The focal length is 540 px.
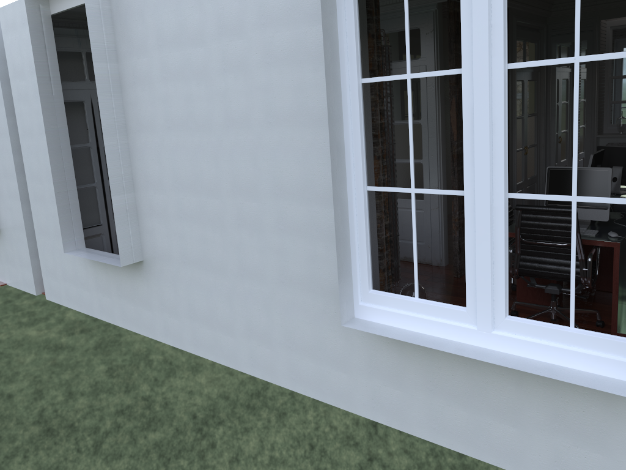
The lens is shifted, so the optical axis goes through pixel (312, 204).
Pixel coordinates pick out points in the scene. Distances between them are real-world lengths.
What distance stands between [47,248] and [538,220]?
15.5 feet

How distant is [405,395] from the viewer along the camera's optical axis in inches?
119

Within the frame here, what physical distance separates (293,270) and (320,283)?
0.70 ft

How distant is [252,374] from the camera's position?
3.86 m

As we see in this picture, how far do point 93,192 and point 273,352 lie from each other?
3.59m

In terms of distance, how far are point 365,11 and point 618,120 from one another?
461 cm

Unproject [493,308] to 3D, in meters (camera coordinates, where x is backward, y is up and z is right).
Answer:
(-2.47, -0.47, 0.82)

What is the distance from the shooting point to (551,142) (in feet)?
24.7

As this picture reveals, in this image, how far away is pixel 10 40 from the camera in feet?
17.4

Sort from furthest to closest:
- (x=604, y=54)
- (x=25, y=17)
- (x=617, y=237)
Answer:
(x=25, y=17), (x=617, y=237), (x=604, y=54)

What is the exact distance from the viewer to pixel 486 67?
2279mm

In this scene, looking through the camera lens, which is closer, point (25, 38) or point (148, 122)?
point (148, 122)

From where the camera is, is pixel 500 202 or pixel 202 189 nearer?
pixel 500 202

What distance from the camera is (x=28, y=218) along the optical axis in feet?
19.4

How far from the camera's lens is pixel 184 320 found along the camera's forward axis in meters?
4.28

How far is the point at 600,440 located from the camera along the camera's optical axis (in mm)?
2399

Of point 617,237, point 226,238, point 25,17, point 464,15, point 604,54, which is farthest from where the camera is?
point 25,17

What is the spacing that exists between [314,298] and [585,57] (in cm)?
200

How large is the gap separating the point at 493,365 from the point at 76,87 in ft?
16.1

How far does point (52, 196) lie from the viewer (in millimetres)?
5326

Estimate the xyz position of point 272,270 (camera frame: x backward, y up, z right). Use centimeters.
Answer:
(-354, -43, -27)

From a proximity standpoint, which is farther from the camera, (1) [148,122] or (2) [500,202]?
(1) [148,122]

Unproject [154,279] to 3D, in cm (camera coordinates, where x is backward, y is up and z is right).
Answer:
(-445, -62, -130)
